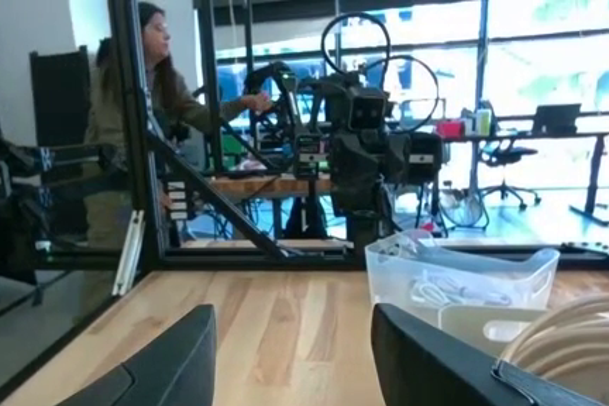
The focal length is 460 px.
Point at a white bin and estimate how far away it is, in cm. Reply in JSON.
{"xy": [425, 277], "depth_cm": 51.6}
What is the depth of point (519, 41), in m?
3.785
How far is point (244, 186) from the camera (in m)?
1.724
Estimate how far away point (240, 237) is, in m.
0.929
